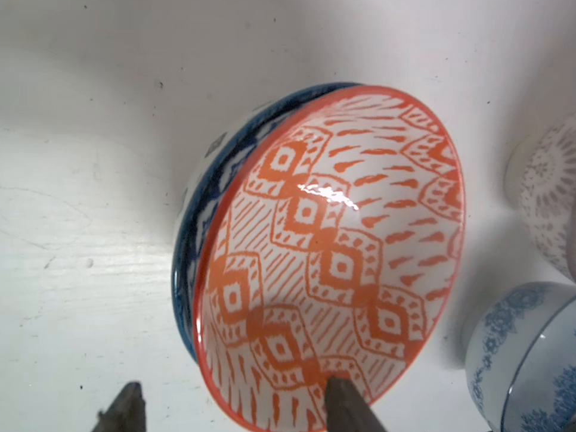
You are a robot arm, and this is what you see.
Question: If I wanted my jaws lined up with the orange geometric bowl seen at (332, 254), how far would I slide sideways?
Options: left 4.3 cm | right 4.3 cm
Answer: right 4.3 cm

Question: Checking: how far is the orange geometric bowl from my camera right now?
Options: 4.7 cm | 9.5 cm | 19.2 cm
Answer: 19.2 cm

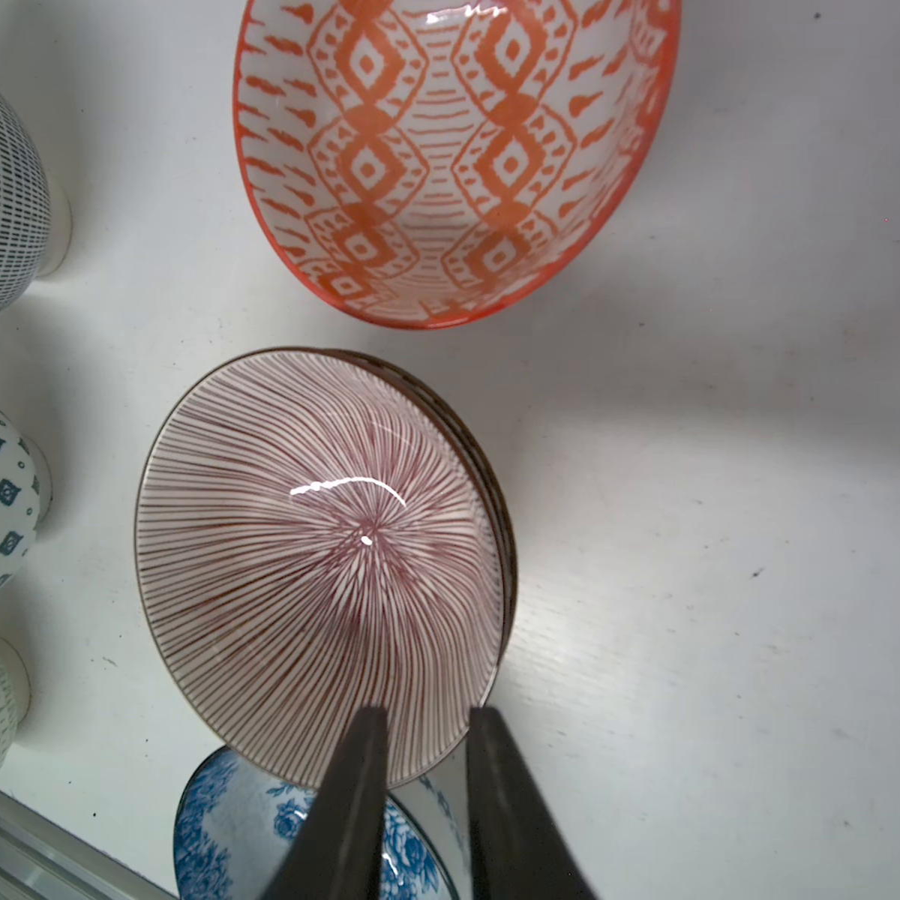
Question: If I wanted my jaws lined up with the mauve bowl seen at (316, 547), how far would I slide sideways?
Options: left 3.6 cm | right 3.6 cm
Answer: left 3.6 cm

Question: Checking: how far is the mauve bowl seen at (316, 547) from my camera right now?
Options: 3.0 cm | 5.4 cm | 18.3 cm | 10.0 cm
Answer: 18.3 cm

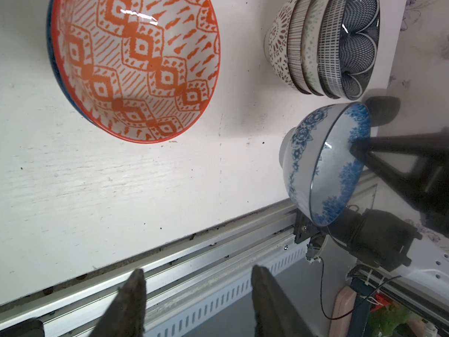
Question: If I wanted my jaws lined up with the orange geometric bowl seen at (135, 40), how far would I slide sideways?
Options: left 5.5 cm | right 5.5 cm
Answer: left 5.5 cm

Question: Checking: how far is the dark navy petal bowl seen at (349, 37) from my camera right now?
Options: 29.9 cm | 18.8 cm | 47.4 cm
Answer: 29.9 cm

